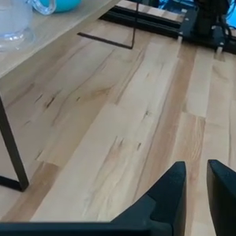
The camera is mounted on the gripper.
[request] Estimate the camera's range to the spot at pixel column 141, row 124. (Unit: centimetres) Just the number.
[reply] 41.6
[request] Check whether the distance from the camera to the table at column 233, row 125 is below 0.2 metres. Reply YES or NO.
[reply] NO
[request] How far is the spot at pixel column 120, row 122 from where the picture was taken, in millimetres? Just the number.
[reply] 417
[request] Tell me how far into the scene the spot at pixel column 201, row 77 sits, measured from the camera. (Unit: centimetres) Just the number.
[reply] 53.9
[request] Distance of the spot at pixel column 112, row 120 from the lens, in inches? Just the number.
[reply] 16.5
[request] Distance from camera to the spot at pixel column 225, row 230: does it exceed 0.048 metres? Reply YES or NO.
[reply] YES
